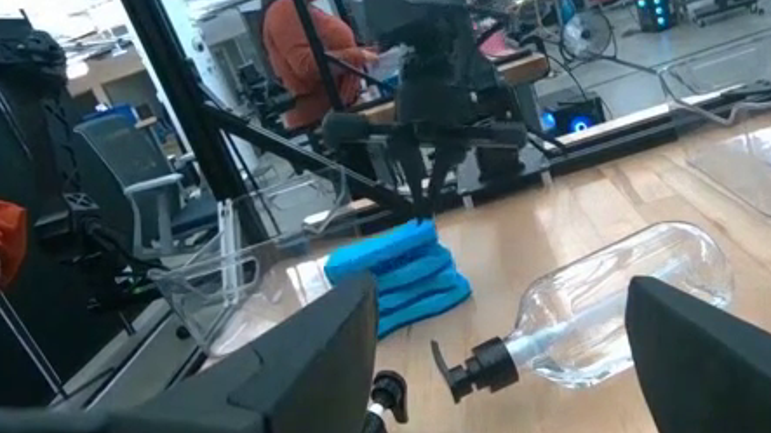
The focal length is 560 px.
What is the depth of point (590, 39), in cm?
428.1
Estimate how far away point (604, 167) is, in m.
0.754
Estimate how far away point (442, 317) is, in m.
0.518
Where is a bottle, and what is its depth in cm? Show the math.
Pixel: (566, 345)
Endpoints: (559, 268), (612, 374)
Apparent size = √((612 − 559)² + (374 − 268)²) = 119 px
Real size ≈ 7.6 cm
Depth = focal length × real size ÷ apparent size = 560 × 7.6 ÷ 119 = 35.8 cm
